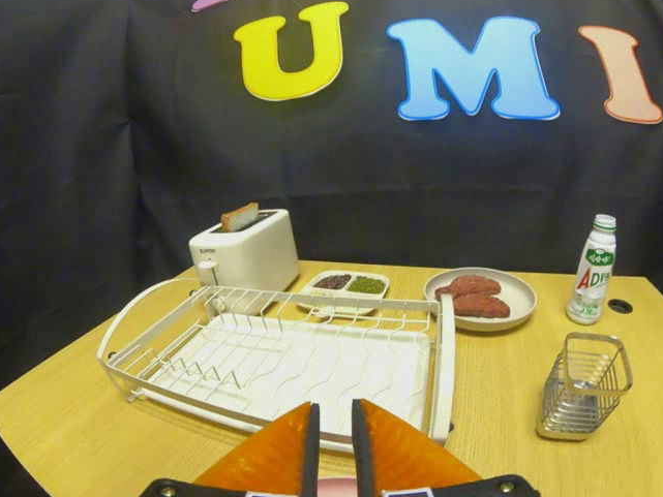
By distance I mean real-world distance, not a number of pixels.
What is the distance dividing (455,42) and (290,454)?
31.91 inches

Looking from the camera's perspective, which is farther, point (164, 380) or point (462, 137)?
point (462, 137)

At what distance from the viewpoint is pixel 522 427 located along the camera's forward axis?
0.27 m

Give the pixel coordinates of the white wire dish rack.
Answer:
(285,361)

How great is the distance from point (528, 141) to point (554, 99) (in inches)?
5.28

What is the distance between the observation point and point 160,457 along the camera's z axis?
26.9cm

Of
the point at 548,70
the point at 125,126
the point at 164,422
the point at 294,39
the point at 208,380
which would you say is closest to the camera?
the point at 164,422

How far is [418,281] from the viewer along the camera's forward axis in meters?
0.68

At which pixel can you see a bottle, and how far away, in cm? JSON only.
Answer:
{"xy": [593, 270], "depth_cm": 40.9}

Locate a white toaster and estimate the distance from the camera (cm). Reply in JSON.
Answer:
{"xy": [246, 252], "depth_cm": 54.6}

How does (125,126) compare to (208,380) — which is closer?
(208,380)

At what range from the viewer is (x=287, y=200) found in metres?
0.82

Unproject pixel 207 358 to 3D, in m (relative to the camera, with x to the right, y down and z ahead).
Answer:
(-0.186, 0.184, 0.457)

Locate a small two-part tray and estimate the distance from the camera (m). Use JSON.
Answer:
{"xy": [348, 286], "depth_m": 0.655}

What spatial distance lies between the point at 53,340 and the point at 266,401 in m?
0.81

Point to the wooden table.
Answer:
[658, 464]

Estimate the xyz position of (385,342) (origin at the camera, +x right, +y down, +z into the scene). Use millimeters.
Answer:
(77, 154, 464)

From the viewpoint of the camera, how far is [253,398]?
37.1 centimetres

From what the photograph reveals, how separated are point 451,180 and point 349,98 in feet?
1.01

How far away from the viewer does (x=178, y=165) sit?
0.89 metres

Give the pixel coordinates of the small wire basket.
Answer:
(583,386)

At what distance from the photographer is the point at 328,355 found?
1.474 feet

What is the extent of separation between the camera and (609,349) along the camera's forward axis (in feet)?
1.16
